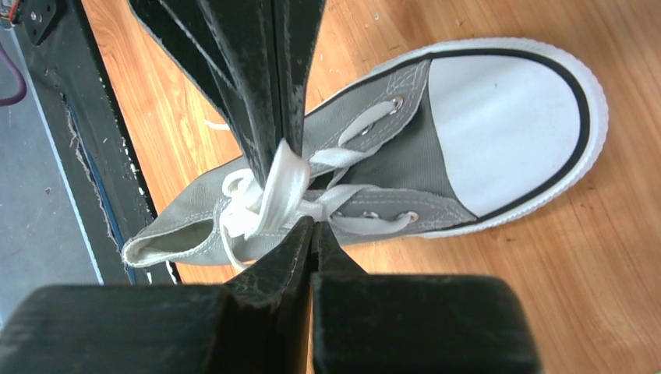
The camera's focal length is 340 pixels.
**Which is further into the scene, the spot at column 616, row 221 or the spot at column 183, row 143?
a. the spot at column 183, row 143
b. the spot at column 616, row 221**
a

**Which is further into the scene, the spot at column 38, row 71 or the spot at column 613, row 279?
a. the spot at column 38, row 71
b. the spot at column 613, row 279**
a

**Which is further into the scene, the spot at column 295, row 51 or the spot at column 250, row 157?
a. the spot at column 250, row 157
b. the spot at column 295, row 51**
a

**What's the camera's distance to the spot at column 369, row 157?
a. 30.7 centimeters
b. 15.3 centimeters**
b

